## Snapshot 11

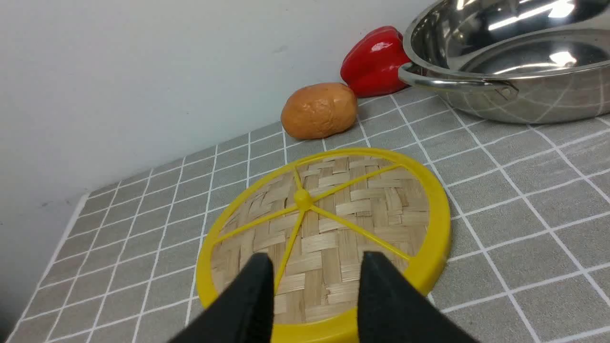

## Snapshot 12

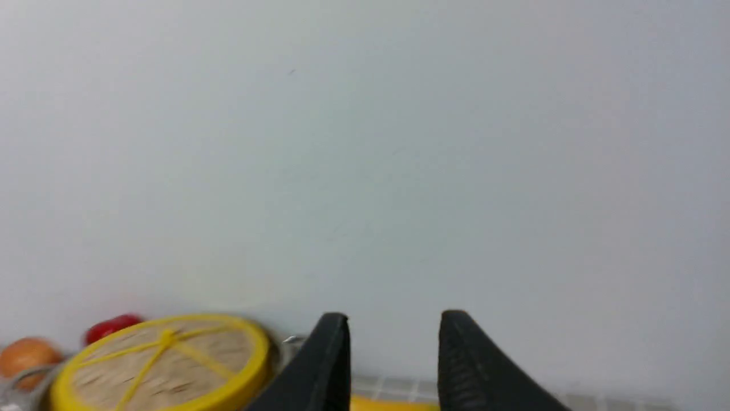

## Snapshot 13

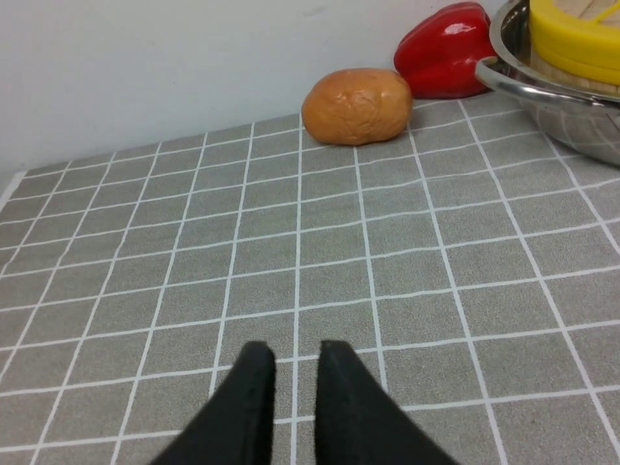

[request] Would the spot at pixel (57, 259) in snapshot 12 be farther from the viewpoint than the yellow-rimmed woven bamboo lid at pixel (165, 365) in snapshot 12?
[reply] Yes.
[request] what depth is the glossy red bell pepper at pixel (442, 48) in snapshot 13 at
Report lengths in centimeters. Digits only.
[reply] 49
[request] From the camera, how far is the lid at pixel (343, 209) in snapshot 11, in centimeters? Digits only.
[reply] 34
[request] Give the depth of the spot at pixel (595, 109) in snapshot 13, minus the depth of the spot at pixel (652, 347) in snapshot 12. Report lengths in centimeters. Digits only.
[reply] -31
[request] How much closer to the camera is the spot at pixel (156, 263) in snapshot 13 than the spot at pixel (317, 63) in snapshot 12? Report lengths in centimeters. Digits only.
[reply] 20
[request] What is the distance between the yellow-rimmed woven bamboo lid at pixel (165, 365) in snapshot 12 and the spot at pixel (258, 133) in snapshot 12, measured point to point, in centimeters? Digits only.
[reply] 29
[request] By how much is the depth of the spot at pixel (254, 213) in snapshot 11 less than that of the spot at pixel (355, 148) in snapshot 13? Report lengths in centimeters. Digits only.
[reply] 10
